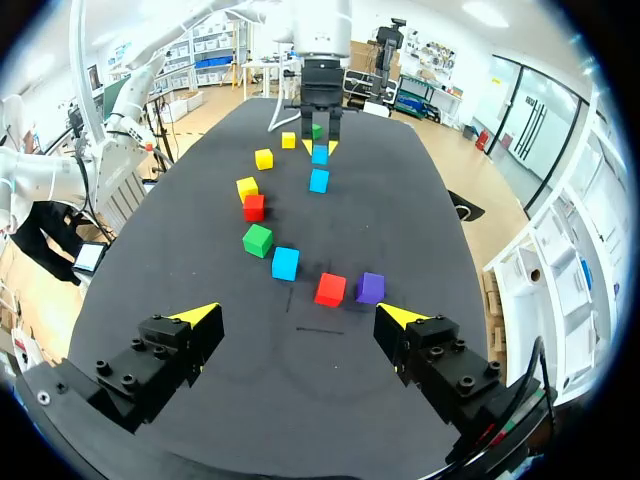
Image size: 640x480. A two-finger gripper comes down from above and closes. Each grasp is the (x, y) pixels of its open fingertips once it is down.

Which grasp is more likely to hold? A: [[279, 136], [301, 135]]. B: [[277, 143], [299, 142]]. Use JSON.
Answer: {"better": "B", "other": "misses"}

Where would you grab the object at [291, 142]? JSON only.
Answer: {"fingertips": [[278, 142], [298, 143]]}

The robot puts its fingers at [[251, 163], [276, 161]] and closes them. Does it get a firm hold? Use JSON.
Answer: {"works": true}

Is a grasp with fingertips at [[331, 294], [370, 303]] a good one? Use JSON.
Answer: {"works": false, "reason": "finger_hits_object"}

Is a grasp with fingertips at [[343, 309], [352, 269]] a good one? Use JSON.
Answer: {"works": false, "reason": "slips"}

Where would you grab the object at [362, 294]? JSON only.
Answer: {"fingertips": [[349, 288], [385, 293]]}

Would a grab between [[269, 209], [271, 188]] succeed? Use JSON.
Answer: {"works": false, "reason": "finger_hits_object"}

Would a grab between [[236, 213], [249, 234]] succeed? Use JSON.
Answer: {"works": false, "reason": "slips"}

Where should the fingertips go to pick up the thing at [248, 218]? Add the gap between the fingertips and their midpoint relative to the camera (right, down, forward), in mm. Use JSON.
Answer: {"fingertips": [[239, 212], [271, 211]], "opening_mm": 52, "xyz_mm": [-82, -34, 330]}

